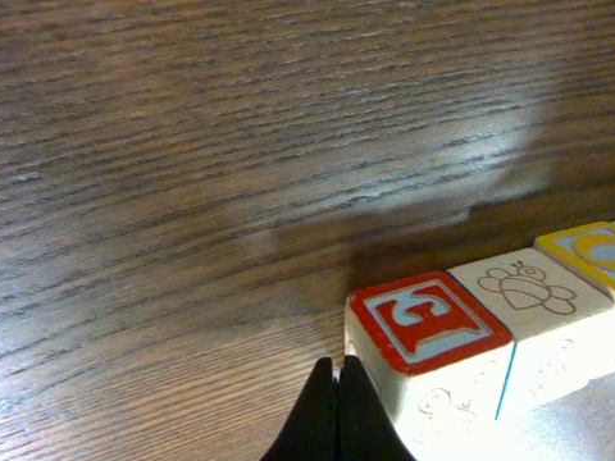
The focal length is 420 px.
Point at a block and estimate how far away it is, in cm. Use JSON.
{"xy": [555, 313], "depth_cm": 9.7}
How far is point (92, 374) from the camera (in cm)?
9.1
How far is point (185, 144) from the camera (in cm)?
7.7
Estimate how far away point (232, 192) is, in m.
0.084
